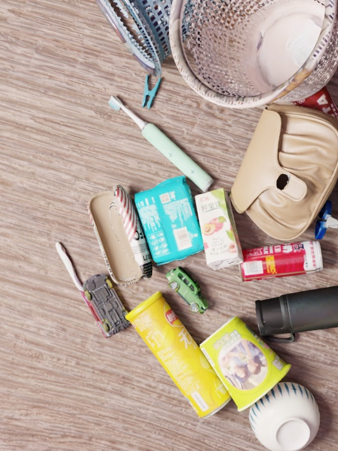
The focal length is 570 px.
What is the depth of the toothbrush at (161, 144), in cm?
95.1
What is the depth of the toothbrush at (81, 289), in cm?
98.9
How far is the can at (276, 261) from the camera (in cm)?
93.4
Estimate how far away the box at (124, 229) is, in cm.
94.9
